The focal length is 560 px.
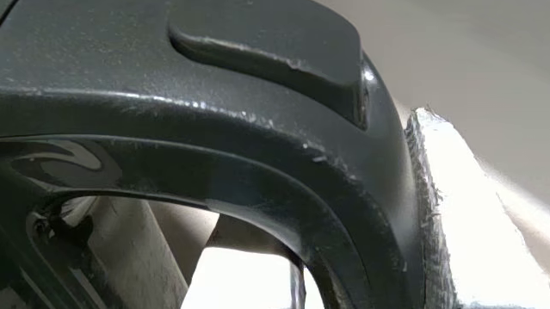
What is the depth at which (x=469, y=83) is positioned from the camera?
1.378 ft

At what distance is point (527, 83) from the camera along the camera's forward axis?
377 mm

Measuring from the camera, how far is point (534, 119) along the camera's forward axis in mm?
387

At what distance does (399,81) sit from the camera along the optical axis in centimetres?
48.3

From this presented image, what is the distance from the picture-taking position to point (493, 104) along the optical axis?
41.1cm

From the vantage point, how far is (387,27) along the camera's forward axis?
458 millimetres

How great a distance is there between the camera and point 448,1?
0.392 m

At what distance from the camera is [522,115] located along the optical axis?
0.395m

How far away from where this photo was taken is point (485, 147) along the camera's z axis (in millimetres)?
441

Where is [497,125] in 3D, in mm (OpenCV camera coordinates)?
(169, -22, 418)
